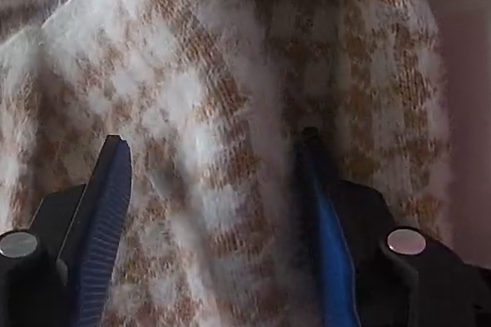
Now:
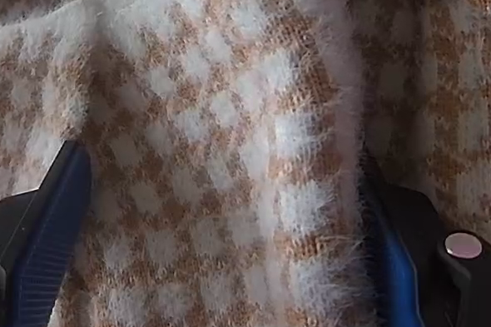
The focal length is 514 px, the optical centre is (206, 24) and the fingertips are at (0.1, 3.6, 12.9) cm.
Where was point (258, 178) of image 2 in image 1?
[188, 184]
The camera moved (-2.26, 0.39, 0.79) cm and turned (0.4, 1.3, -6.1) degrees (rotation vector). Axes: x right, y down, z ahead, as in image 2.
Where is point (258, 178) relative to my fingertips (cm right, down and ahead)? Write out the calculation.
Same point in image 1: (188, 184)
Lens distortion: small
Without the rotation = (188, 184) rotated by (-0.4, -1.3, 6.1) degrees = (159, 185)
Shift in x = 159 - 258 = -99 px
Pixels from centre = 159 - 206 = -47 px
Depth = (focal length * move right - pixels from centre * move ahead) / shift = (514 * (-2.26) - (-47) * 0.79) / (-99) = (-1161.64 - (-37.13)) / (-99) = -1124.51 / (-99) = 11.4 cm
Right of the camera = (x - centre x) * depth / focal length = (258 - 206) * 11.4 / 514 = 1.2 cm
Down from the camera = (y - centre y) * depth / focal length = (178 - 24) * 11.4 / 514 = 3.4 cm
Offset = (right, down, depth) - fingertips = (1.2, 3.4, 11.4) - (0.1, 3.6, 12.9) = (1.1, -0.2, -1.5) cm
Would the fingertips close on that exact spot? yes
